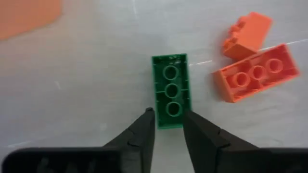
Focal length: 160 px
> pointing at the green block at pixel (x=171, y=90): required horizontal and vertical move
I need it in centimetres.
0.3 centimetres to the right and 1.0 centimetres up should do it.
> What advance is still needed to bring the fingertips level with the green block at pixel (x=171, y=90)? I need it in centimetres.
Approximately 2.3 centimetres.
